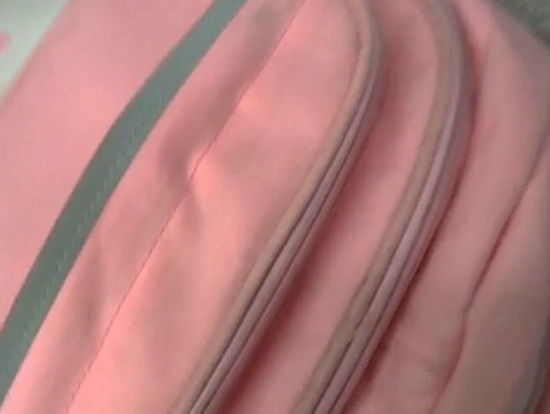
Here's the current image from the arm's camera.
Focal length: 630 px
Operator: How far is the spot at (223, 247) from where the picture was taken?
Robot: 0.177 m
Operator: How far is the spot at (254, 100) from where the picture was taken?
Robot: 0.192 m
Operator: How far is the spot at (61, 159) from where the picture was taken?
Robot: 0.226 m
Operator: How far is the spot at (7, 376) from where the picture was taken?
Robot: 0.176 m
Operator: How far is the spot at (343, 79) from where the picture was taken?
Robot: 0.192 m
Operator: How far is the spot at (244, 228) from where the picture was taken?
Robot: 0.178 m
